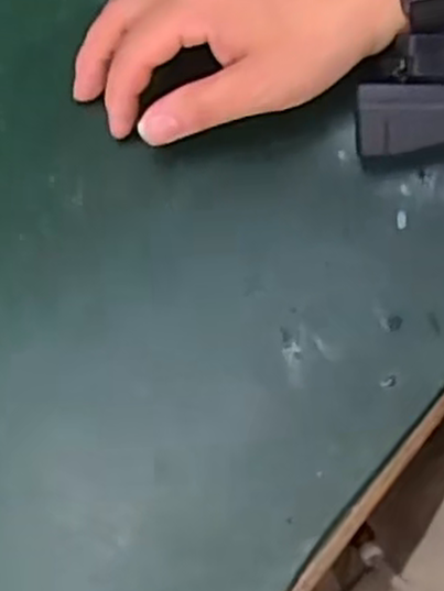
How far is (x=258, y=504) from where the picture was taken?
311 mm

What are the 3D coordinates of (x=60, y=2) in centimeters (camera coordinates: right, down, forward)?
(-7.7, -13.9, 40.1)

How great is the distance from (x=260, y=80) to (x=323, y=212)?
0.204 feet

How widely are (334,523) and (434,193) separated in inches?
5.35

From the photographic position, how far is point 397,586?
40.7cm

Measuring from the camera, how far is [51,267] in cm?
35.5

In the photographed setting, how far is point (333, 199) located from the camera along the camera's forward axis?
1.160 ft

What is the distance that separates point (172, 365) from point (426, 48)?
0.154 metres

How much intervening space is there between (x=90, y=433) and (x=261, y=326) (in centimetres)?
7.4

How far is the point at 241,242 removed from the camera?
350mm

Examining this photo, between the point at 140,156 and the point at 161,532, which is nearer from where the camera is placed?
the point at 161,532

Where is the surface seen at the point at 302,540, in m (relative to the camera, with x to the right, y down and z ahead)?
(0.028, 0.082, 0.303)

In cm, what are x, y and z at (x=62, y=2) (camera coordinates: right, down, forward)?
(-7.6, -13.9, 40.1)

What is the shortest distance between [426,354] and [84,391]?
0.129m

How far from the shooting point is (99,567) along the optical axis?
1.006 ft

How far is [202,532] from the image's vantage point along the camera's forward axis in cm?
30.9

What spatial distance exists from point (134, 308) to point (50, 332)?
0.033 metres

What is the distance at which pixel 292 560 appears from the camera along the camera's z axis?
0.991 feet

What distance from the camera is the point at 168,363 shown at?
1.096 feet
